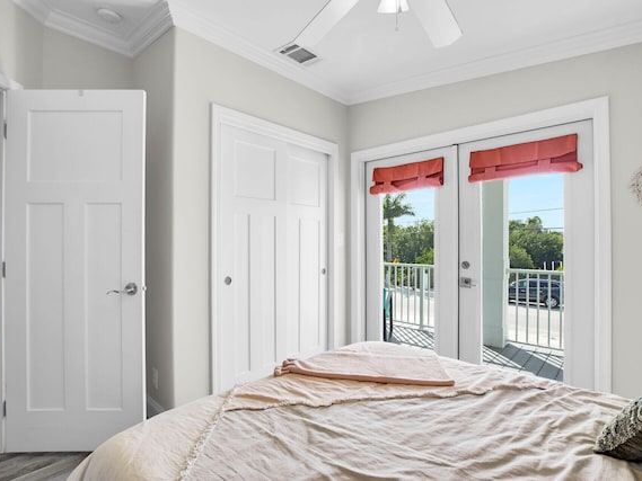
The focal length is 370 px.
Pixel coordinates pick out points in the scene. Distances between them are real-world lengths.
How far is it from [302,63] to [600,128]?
7.06 feet

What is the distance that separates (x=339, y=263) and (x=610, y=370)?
6.95ft

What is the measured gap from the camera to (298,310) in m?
3.24

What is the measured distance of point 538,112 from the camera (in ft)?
8.79

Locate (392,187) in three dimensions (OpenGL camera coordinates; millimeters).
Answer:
(655, 491, -3469)

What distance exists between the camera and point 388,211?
3580mm

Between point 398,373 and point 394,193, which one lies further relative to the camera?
point 394,193

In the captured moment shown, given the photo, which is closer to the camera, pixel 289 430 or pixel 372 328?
pixel 289 430

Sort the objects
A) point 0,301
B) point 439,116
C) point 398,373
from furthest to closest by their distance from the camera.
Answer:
point 439,116, point 0,301, point 398,373

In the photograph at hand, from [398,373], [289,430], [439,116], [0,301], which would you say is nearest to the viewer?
[289,430]

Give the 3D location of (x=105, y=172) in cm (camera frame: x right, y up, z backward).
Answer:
(-126, 40, -216)

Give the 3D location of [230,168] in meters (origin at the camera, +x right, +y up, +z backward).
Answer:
(-0.66, 0.53, -2.71)

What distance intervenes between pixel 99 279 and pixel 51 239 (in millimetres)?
349

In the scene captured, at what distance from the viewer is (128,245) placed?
2171mm

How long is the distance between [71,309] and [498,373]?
2.27 m

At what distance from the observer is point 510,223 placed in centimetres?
293

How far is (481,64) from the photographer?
2.88 metres

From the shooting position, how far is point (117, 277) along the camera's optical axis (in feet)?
7.11

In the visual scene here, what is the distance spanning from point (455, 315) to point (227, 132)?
2320 millimetres

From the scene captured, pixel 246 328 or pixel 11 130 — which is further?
pixel 246 328

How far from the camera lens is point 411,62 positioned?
2.97 metres

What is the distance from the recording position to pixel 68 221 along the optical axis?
212 cm

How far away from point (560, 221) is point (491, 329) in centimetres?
97
